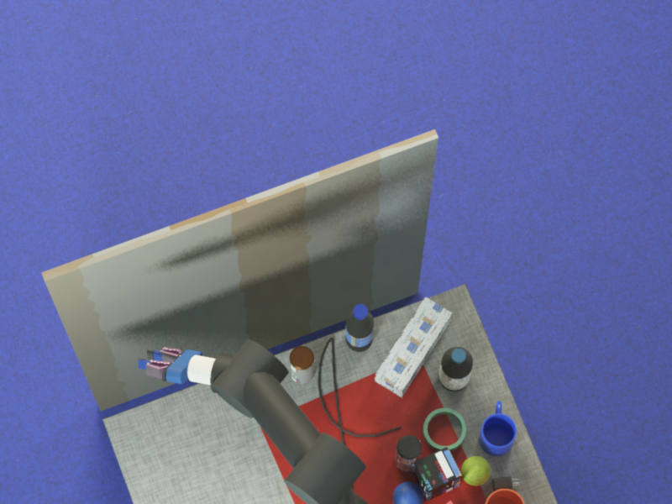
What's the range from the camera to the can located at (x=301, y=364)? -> ~4.91 m.
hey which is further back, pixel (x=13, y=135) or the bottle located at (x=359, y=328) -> Pixel (x=13, y=135).
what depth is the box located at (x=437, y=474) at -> ~4.85 m.
